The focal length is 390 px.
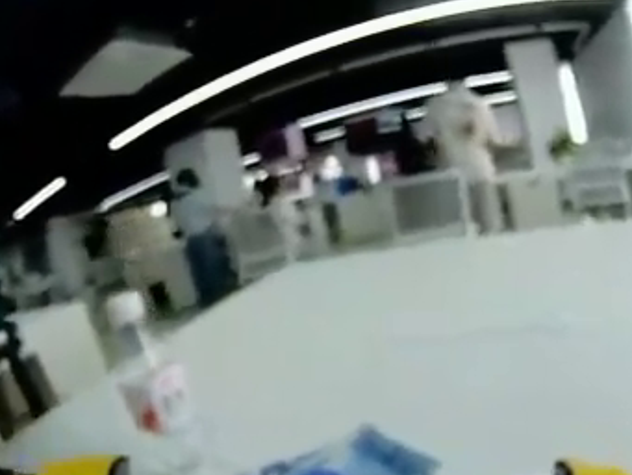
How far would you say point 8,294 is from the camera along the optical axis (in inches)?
155.79

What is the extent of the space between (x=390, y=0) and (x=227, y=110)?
2.600 m

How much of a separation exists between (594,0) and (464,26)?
5.781 ft

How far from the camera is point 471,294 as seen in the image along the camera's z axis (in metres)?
0.601

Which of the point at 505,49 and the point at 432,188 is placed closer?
the point at 432,188

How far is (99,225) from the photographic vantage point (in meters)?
4.866

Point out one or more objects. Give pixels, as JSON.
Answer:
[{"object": "clear water bottle", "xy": [152, 396]}]

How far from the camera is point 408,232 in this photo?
236.1cm

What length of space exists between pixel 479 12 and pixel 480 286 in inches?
184.83

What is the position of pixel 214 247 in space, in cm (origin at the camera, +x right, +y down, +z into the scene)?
(-92.8, 7.9, 351.7)

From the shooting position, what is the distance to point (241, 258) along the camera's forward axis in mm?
3081

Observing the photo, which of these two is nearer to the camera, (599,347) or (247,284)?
(599,347)

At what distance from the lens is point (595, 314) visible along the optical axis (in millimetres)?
402

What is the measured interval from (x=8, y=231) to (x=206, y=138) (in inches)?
120.32

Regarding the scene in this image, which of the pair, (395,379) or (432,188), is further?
(432,188)

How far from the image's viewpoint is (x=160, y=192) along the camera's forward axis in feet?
16.668

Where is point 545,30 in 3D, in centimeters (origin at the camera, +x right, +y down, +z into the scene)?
(294.3, -287.5, 406.1)

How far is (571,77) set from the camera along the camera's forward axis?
4464mm
